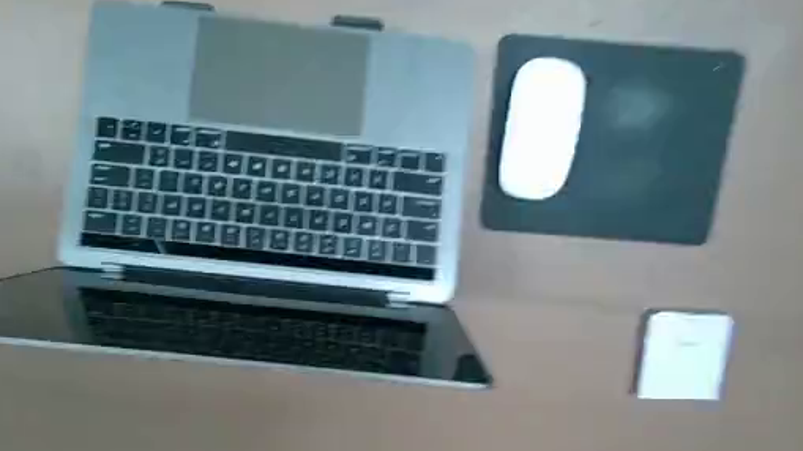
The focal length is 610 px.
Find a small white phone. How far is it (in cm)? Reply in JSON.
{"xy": [683, 354], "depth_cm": 56.3}
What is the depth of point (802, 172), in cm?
52.7
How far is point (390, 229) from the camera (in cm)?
47.4
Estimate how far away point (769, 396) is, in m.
0.588
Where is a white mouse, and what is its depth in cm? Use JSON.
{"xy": [537, 126], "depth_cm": 49.8}
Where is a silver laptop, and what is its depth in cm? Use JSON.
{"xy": [264, 171], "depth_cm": 47.4}
